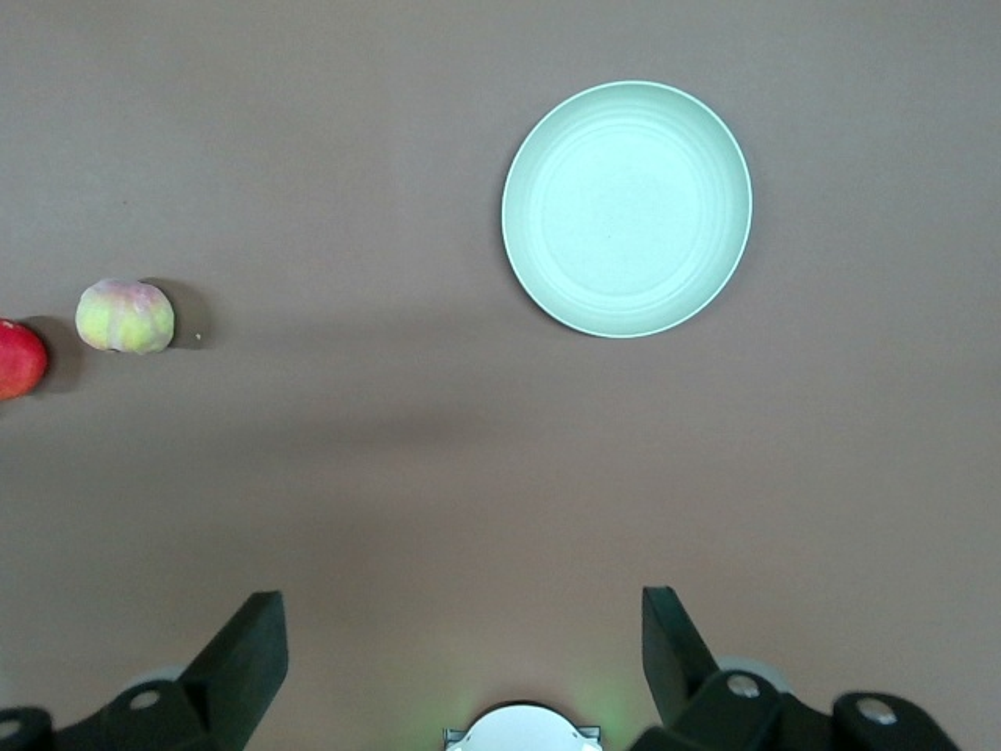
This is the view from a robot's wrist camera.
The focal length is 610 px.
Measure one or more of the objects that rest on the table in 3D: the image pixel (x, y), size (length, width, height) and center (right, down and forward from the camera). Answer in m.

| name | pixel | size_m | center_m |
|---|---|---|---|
| light green plate | [626, 210] | [0.218, 0.216, 0.018] | [0.113, -0.148, 0.555] |

